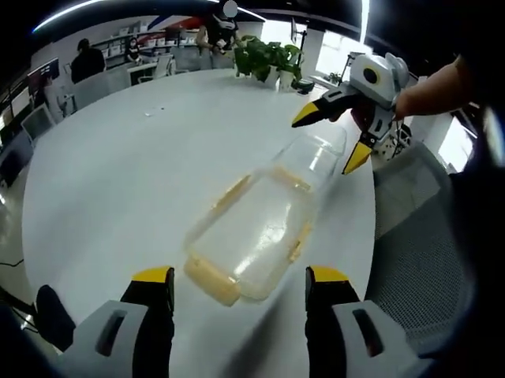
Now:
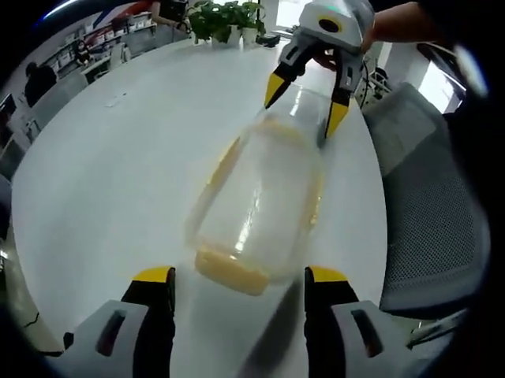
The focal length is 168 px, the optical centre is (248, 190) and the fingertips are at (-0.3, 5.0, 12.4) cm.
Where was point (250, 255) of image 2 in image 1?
[232, 271]
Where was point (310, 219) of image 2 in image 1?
[290, 255]
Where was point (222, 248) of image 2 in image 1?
[211, 260]
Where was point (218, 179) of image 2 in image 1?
[223, 206]
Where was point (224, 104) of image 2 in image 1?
[246, 142]
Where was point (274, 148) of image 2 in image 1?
[279, 192]
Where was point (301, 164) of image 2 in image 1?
[300, 210]
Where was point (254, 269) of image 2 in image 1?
[233, 283]
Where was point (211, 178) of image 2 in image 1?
[217, 203]
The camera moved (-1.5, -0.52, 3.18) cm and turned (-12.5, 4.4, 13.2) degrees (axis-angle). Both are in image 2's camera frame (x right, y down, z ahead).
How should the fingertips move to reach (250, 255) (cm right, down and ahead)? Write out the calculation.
Same point in image 1: (232, 271)
Lens distortion: too large to triangulate
Estimated depth: about 13.9 cm
Right of the camera: about 0.2 cm
Down from the camera: about 5.7 cm
Offset = (right, down, depth) - fingertips = (0.2, 5.7, 13.9) - (-0.3, 5.0, 12.4) = (0.5, 0.7, 1.5) cm
Between the fingers? maybe
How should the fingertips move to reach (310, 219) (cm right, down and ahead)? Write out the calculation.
Same point in image 1: (290, 255)
Lens distortion: too large to triangulate
Estimated depth: about 16.2 cm
Right of the camera: about 6.4 cm
Down from the camera: about 2.9 cm
Offset = (right, down, depth) - fingertips = (6.4, 2.9, 16.2) - (-0.3, 5.0, 12.4) = (6.7, -2.1, 3.8) cm
Between the fingers? no
